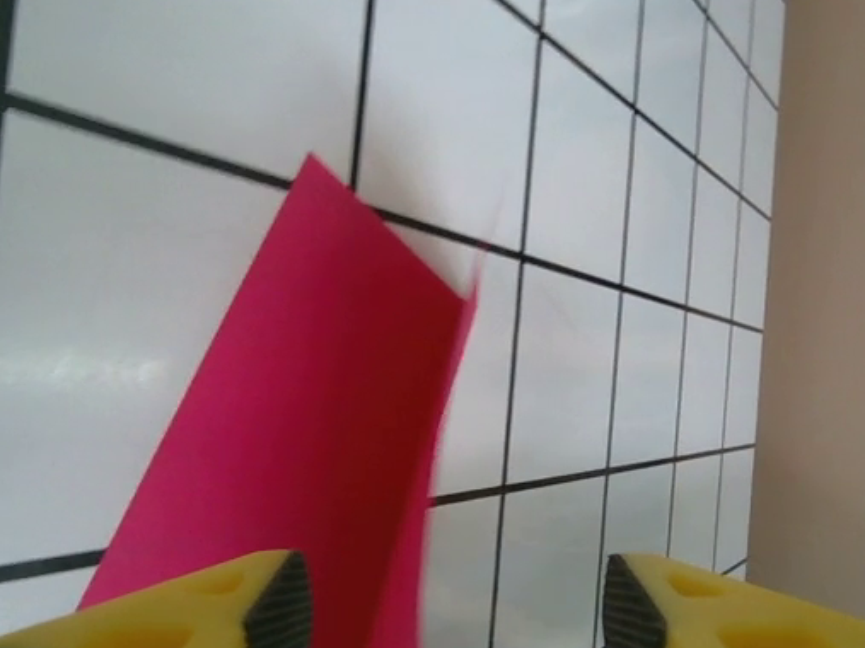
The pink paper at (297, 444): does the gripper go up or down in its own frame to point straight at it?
Move the gripper down.

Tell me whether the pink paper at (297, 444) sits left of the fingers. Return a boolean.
True

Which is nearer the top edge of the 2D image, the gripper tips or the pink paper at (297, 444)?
The pink paper at (297, 444) is closer to the top edge than the gripper tips.

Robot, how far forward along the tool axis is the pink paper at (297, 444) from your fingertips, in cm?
Around 9.8 cm forward.

